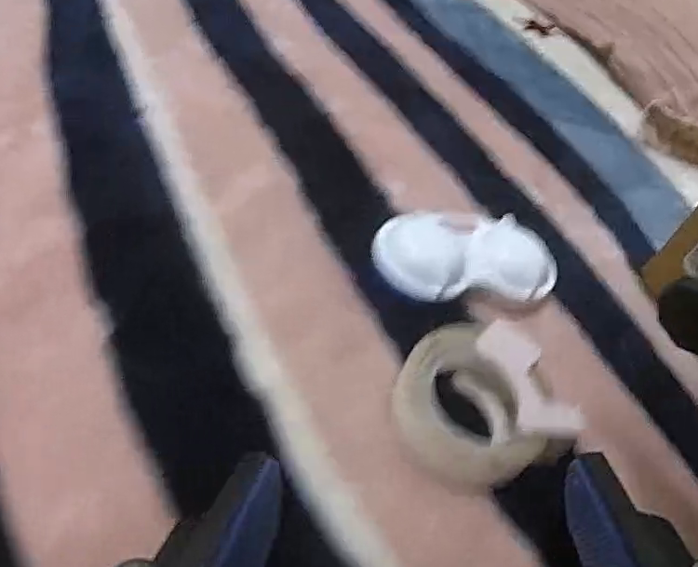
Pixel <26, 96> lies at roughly 6.9 in from the camera.
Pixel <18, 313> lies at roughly 4.8 in from the camera.
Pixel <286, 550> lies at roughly 4.3 in from the camera.
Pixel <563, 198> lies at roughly 9.1 in from the camera.
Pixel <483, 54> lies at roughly 12.3 in from the camera.
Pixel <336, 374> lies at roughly 5.6 in from the camera.
